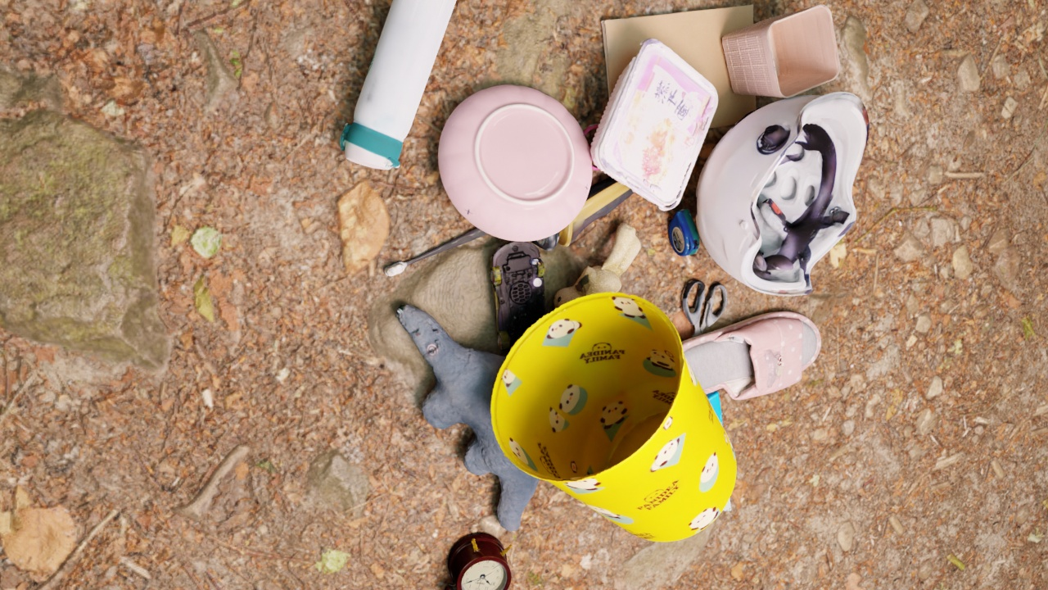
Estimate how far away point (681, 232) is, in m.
0.983
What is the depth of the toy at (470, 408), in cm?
96.0
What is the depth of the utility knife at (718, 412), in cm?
111.3
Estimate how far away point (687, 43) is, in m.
0.961
